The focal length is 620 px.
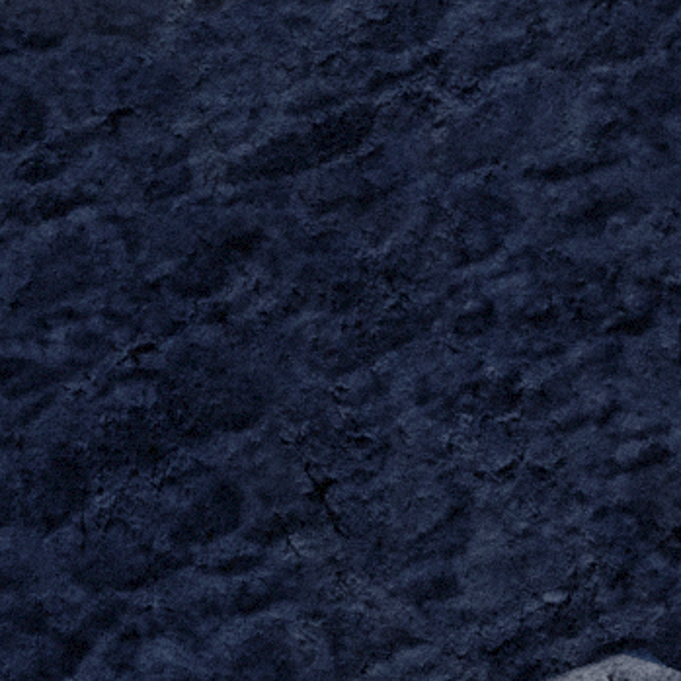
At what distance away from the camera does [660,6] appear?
2.31 m

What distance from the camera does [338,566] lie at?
1.82 m

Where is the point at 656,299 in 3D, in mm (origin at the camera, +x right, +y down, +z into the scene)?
(951, -102, 2098)

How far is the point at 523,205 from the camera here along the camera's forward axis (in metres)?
2.12

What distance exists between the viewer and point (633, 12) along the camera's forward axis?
90.5 inches

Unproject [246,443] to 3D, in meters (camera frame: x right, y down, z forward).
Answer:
(-0.29, 0.32, 1.87)

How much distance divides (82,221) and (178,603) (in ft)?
4.04

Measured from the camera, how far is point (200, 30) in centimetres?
215

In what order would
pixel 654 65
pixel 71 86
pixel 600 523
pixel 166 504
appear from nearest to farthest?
pixel 166 504 → pixel 600 523 → pixel 71 86 → pixel 654 65

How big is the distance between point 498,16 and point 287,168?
2.74ft

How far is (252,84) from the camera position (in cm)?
212

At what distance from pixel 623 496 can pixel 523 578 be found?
1.28 ft

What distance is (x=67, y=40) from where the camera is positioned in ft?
6.86

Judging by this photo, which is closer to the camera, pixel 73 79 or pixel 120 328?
pixel 120 328

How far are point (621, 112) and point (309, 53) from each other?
3.28 feet

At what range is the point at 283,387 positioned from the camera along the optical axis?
1.92 m

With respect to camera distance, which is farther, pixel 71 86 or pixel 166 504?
pixel 71 86

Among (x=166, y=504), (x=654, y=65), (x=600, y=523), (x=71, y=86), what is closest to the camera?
(x=166, y=504)

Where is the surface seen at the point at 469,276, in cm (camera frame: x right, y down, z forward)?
(38, -18, 206)

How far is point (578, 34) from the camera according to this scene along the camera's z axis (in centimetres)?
226

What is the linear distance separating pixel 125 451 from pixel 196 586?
1.52 ft

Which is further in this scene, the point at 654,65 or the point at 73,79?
the point at 654,65

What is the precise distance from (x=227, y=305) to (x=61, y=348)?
1.75 feet
